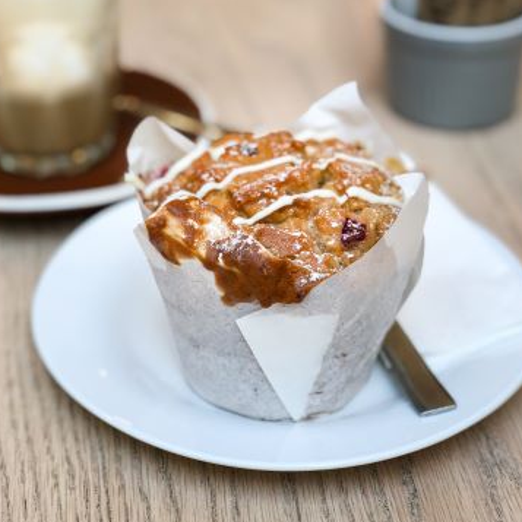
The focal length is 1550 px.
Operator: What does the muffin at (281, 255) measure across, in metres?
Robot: 0.082
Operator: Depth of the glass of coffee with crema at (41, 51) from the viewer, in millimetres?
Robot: 599
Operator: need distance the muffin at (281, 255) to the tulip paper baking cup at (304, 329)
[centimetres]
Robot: 2.3
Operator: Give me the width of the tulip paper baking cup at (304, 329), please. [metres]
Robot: 0.096
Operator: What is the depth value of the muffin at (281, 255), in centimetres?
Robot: 44.8
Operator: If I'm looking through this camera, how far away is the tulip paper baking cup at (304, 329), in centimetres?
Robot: 45.0
